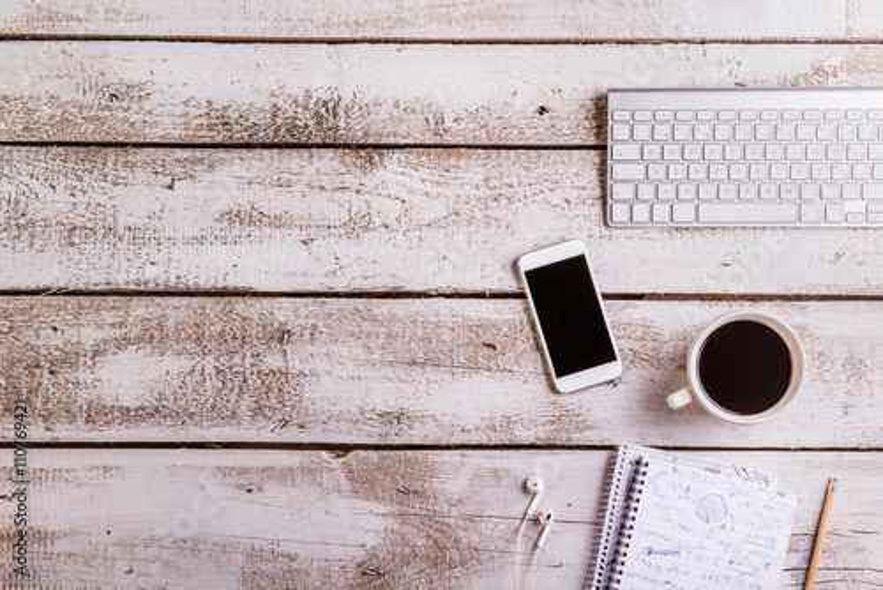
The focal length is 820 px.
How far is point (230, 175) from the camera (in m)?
0.768
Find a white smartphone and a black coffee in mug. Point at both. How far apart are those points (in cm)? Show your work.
White smartphone: at (569, 317), depth ~ 75.3 cm
Black coffee in mug: at (746, 366), depth ~ 72.1 cm
Offset across the image ~ 15.7 cm
Depth offset = 75.3 - 72.1 = 3.2 cm
Straight-line distance = sqrt(offset across the image**2 + depth offset**2) = sqrt(15.7**2 + 3.2**2) = 16.0 cm
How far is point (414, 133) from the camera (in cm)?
76.9
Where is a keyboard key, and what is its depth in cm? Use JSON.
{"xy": [747, 212], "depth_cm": 75.2}
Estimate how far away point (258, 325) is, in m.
0.765
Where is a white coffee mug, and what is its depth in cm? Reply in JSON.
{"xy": [698, 359], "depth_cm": 72.4}
